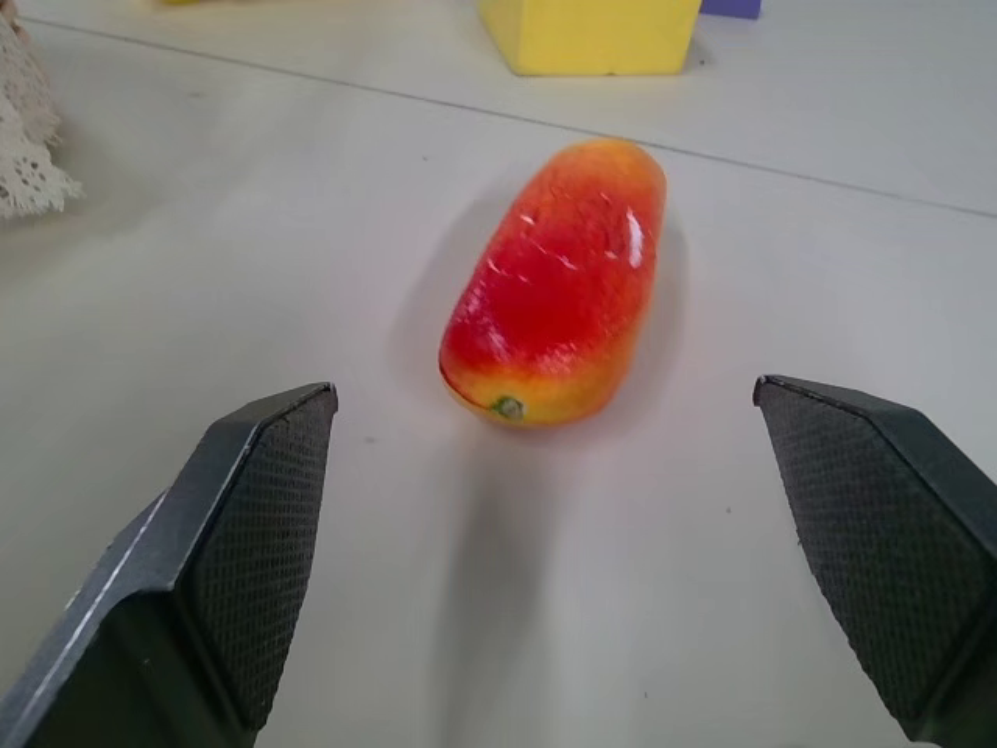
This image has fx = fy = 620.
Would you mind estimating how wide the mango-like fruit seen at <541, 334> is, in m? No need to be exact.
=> 0.05 meters
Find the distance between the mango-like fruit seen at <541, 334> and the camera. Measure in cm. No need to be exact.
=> 15 centimeters
